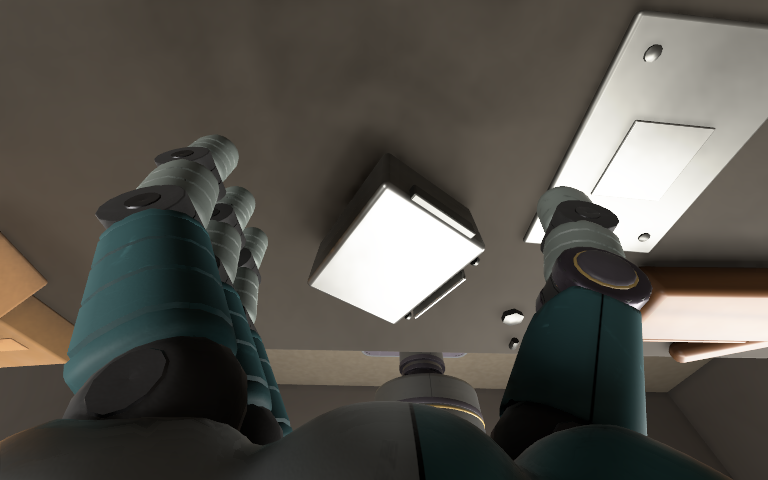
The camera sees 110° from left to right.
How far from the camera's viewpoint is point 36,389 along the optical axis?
67.44 inches

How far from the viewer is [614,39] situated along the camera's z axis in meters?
0.216

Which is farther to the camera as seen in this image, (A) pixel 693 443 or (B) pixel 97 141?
(A) pixel 693 443

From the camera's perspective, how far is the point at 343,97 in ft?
0.808

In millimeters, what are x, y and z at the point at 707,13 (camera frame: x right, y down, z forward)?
(245, -172, 206)

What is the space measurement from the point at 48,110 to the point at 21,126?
0.042m

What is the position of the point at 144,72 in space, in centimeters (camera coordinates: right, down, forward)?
(-21.0, -14.7, 23.8)

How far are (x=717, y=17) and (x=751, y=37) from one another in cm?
3.0

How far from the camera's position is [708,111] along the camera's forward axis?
23.9cm

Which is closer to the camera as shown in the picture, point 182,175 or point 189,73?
point 182,175

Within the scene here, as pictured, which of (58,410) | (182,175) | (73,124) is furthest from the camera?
(58,410)

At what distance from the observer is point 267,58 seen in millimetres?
230

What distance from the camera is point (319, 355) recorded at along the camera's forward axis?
192.3 cm

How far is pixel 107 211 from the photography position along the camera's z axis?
0.316ft

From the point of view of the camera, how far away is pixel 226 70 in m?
0.236

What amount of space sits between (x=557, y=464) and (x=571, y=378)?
0.126ft

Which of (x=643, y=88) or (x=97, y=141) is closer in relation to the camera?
(x=643, y=88)

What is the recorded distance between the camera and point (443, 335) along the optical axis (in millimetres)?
464

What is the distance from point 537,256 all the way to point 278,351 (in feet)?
6.453

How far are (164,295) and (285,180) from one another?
251 mm

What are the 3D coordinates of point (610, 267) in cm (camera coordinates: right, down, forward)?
(9.5, 1.2, 11.4)

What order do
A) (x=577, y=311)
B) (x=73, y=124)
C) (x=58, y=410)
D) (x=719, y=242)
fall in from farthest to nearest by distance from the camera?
1. (x=58, y=410)
2. (x=719, y=242)
3. (x=73, y=124)
4. (x=577, y=311)

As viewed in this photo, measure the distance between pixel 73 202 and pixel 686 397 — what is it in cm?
329.4
